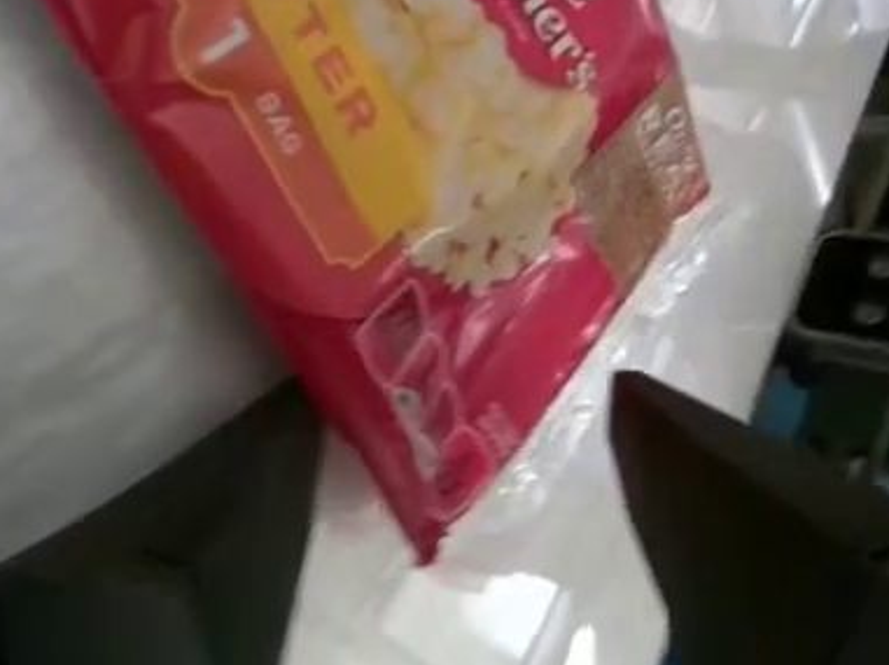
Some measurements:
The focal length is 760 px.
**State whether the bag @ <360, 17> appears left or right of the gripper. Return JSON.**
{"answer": "left"}

